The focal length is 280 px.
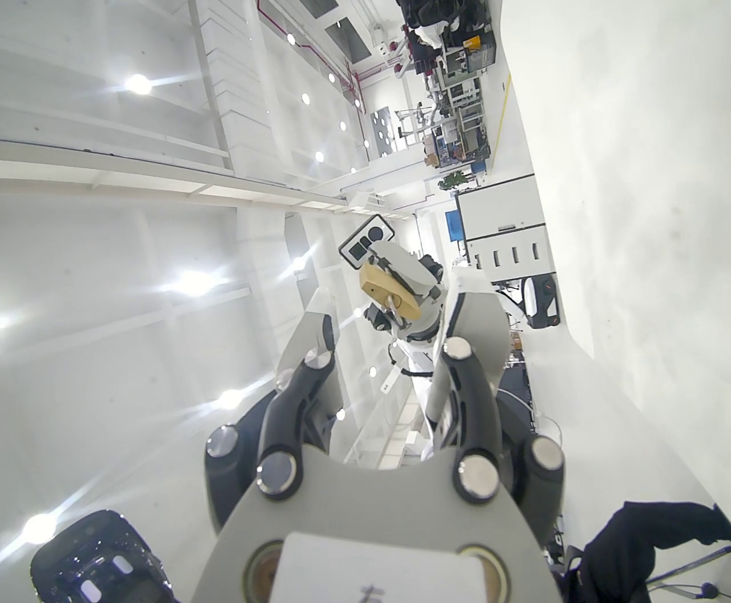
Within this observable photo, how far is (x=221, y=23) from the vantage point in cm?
303.4

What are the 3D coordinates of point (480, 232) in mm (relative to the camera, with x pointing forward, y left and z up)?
(2079, -835, 405)

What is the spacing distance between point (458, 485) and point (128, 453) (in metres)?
3.134

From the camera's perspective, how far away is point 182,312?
8.462ft

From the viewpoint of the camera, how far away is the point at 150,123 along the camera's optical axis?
2416 mm

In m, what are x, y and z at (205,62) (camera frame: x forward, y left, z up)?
(3.023, 1.977, 2.654)

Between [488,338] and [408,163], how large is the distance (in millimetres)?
5280

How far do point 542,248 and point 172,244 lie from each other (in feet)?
10.736

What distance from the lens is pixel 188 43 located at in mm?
2812

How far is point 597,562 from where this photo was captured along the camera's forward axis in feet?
2.461

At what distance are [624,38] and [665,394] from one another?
0.976ft

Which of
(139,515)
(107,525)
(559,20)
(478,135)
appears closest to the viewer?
(559,20)

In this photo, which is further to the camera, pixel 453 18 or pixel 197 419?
pixel 453 18

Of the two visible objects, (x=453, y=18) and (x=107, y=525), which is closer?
(x=107, y=525)

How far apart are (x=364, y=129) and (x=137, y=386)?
6.265m

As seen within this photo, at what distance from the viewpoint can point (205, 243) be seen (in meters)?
2.881

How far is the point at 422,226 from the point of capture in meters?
5.988

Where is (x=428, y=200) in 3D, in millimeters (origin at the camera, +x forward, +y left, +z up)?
(5809, -1239, 1823)

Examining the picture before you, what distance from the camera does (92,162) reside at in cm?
167.7

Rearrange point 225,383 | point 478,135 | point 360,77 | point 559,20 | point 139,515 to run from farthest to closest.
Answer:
point 360,77
point 478,135
point 225,383
point 139,515
point 559,20

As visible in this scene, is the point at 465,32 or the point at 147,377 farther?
the point at 465,32

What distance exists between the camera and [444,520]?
1.96 inches

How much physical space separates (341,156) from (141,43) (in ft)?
11.833
